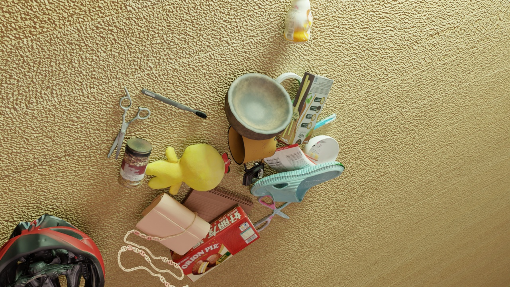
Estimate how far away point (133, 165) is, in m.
0.805
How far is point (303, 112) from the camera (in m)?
0.946
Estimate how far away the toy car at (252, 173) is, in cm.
100.3
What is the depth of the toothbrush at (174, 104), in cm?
83.5
